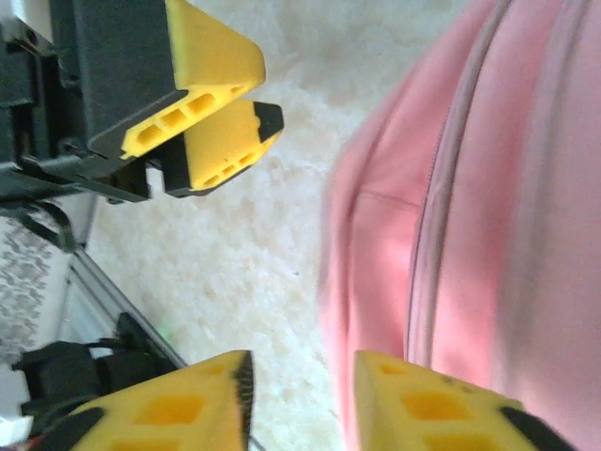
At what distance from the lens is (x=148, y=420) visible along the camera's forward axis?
6.4 centimetres

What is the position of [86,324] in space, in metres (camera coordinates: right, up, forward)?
(-0.366, -0.163, 0.627)

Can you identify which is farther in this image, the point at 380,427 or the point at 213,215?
the point at 213,215

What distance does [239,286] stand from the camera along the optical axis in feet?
1.295

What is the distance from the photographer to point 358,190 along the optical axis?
302 millimetres

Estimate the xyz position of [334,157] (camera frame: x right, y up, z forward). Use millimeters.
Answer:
(30, 63, 326)

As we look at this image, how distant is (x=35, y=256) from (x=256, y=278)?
0.482 metres

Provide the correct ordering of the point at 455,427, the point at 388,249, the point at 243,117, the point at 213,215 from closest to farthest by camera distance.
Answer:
the point at 455,427
the point at 243,117
the point at 388,249
the point at 213,215

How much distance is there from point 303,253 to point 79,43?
0.247 metres

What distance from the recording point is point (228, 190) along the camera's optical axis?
413mm

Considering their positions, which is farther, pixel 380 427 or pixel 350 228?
pixel 350 228

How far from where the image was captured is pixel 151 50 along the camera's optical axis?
0.125 metres

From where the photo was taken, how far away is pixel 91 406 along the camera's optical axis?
6.6 centimetres

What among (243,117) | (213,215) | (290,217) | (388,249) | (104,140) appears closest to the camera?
(104,140)

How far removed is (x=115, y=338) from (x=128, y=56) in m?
0.519

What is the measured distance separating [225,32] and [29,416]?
0.396 metres

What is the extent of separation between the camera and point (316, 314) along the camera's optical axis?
33.2 cm

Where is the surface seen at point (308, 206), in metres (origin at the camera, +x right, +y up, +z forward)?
(0.007, 0.021, 0.342)

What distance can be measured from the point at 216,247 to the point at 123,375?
0.630 ft

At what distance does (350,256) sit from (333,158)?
88 mm

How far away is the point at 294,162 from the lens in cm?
35.4

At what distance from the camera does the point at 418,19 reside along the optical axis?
28.2 cm

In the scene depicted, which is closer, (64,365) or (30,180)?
(30,180)
